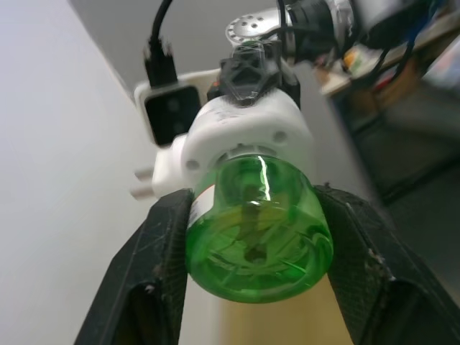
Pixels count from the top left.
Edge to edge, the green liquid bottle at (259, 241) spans 0.04 metres.
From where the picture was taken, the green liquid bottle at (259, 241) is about 0.08 metres away.
